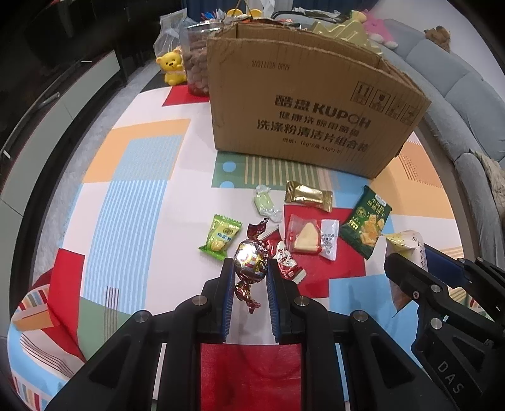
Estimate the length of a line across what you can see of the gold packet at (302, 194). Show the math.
Real size ≈ 5.9 cm
Edges: (285, 191), (333, 201)
Apparent size = √((333 - 285)² + (201 - 191)²) = 49 px
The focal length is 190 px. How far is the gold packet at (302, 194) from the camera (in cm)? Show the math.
Distance from the camera = focal length · real size / apparent size = 190 · 5.9 / 49 = 22.9 cm
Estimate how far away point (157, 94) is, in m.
0.325
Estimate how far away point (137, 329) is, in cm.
5.7
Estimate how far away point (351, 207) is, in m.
0.224
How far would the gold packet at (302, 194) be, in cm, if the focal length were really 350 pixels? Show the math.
Distance from the camera = focal length · real size / apparent size = 350 · 5.9 / 49 = 42.1 cm
